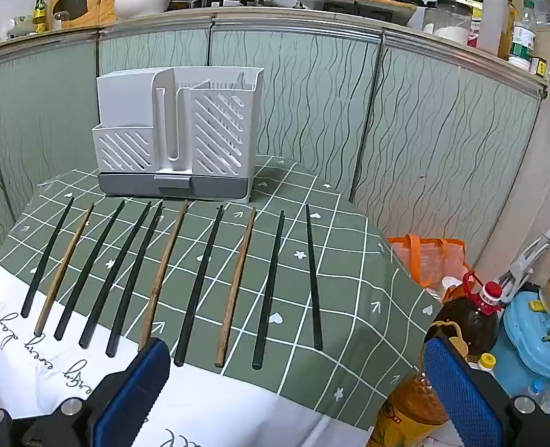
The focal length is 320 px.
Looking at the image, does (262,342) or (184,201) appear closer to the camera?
(262,342)

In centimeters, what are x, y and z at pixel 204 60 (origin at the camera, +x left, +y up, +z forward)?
(20.2, 46.1, 78.2)

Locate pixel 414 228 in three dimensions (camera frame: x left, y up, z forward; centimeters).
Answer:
(-39.5, -0.7, 83.2)

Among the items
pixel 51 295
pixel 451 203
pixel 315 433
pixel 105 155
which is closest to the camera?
pixel 315 433

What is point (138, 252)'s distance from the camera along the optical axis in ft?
1.110

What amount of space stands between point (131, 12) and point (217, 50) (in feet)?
1.172

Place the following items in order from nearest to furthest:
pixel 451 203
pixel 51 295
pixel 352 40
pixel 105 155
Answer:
pixel 51 295 < pixel 105 155 < pixel 352 40 < pixel 451 203

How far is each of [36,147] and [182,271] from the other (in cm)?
81.0

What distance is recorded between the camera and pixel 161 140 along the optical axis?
1.333ft

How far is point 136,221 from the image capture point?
389 mm

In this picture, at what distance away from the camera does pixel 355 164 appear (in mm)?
810

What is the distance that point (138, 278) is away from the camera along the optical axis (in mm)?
304

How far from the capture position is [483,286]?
0.536m

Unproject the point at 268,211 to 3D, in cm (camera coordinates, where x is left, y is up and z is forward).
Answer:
(0.9, 1.6, 43.8)

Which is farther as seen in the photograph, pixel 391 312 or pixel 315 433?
pixel 391 312

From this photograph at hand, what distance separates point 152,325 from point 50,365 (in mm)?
108

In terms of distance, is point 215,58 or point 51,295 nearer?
point 51,295

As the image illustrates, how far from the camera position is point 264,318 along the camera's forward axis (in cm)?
27.8

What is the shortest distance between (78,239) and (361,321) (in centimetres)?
35.3

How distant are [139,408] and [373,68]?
0.786m

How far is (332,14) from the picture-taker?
636mm

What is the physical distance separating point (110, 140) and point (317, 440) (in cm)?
45.4

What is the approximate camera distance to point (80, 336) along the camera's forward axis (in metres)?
0.235
